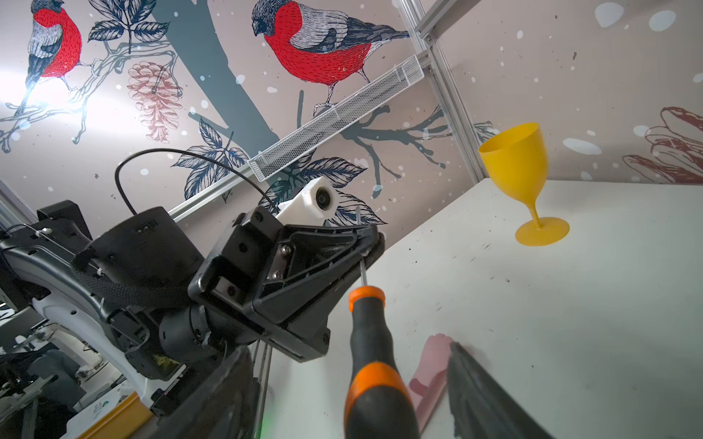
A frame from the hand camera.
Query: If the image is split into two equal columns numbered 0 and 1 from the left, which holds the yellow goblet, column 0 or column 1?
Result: column 1
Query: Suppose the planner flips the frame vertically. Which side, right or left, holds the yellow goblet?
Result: right
